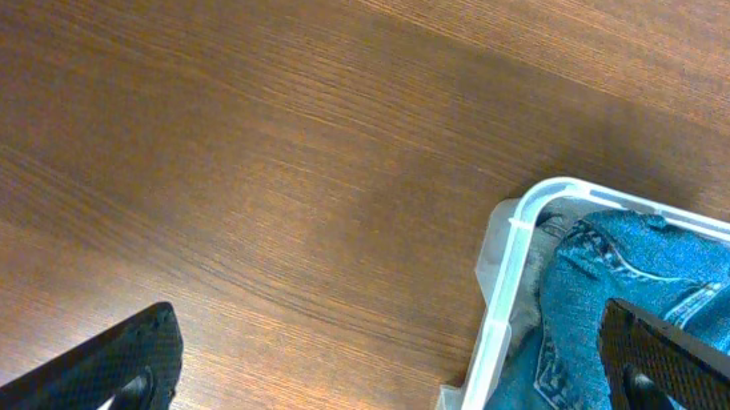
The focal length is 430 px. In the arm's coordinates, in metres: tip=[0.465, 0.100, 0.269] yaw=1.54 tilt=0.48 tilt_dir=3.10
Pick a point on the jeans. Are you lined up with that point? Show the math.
Jeans: pixel (629, 257)
Going straight down, the gripper lands at: (389, 218)
Error right in the picture ≈ 0.133 m
Error up in the picture ≈ -0.009 m
Picture right, in the arm's axes = (cos(yaw), sin(yaw)) = (cos(1.54), sin(1.54)) = (0.031, 1.000)
Picture up, in the arm's axes = (-sin(yaw), cos(yaw)) = (-1.000, 0.031)
Move = error right × picture right + error up × picture up = 0.133 × (0.031, 1.000) + (-0.009) × (-1.000, 0.031) = (0.013, 0.133) m
Target = tip + move = (0.465, 0.100) + (0.013, 0.133) = (0.478, 0.233) m
Length of the move = √(0.013² + 0.133²) = 0.134 m
Lined up (within 0.02 m)? 0.134 ≥ 0.02, so no
